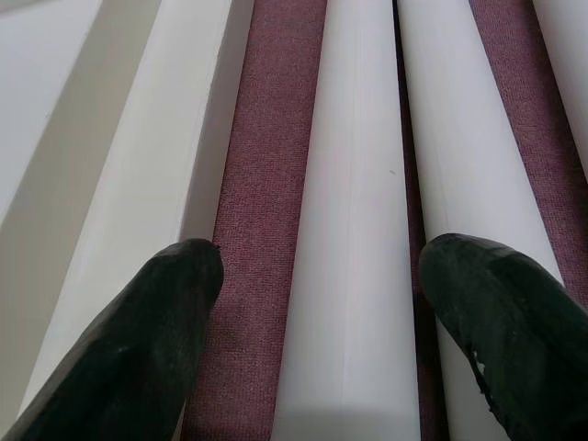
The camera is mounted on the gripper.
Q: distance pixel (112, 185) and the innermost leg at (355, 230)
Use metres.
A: Estimated: 0.091 m.
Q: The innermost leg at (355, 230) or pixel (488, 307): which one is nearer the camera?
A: That would be pixel (488, 307).
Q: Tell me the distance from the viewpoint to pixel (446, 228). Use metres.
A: Roughly 0.123 m from the viewpoint.
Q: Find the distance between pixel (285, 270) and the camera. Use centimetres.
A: 14.1 cm from the camera.
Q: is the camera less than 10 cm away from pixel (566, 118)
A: No
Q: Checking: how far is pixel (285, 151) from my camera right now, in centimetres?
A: Looks like 17.1 cm.
